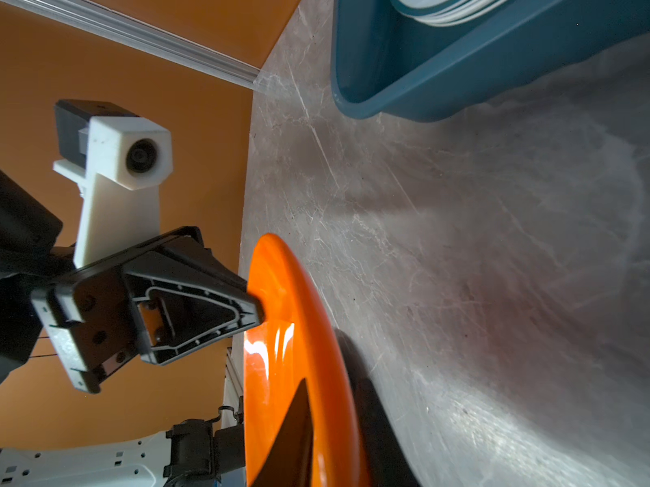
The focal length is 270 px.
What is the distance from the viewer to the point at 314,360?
0.07 metres

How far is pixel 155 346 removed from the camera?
171 millimetres

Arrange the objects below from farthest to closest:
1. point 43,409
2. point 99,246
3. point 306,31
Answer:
point 43,409 → point 306,31 → point 99,246

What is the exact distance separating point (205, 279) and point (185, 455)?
0.43m

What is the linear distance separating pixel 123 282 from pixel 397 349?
19.0 centimetres

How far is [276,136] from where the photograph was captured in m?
0.53

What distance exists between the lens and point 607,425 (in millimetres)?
111

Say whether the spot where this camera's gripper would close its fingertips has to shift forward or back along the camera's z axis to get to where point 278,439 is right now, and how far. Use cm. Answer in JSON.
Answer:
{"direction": "back", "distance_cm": 2.6}

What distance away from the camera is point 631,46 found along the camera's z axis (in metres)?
0.11

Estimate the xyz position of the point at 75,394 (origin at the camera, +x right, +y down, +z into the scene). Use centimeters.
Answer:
(-56.9, 32.3, 65.8)

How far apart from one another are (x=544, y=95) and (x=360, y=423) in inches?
6.65

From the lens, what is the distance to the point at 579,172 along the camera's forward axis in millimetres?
122

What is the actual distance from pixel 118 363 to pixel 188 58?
76.1cm

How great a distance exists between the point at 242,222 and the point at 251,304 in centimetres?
61.8

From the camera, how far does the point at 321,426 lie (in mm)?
64

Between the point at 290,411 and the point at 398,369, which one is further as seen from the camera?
the point at 398,369

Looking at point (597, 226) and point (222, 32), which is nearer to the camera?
point (597, 226)

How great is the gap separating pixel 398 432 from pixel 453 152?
0.651 ft

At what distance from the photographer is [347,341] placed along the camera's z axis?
279 mm

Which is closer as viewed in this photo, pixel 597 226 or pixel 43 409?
pixel 597 226

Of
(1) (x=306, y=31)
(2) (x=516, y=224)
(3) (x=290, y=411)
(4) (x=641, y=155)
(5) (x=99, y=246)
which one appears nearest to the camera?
(3) (x=290, y=411)

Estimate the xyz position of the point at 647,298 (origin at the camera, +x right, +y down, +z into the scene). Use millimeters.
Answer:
(126, 20, 102)

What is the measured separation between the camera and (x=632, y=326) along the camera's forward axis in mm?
106

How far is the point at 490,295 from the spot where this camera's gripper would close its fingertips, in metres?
0.11

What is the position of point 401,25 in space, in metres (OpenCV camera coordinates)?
(0.059, -0.157, 0.205)

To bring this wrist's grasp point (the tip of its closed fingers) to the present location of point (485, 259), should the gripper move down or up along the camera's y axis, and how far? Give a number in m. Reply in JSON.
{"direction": "up", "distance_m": 0.039}

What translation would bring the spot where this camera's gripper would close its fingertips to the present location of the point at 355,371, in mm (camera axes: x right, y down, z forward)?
(27, 67, 168)
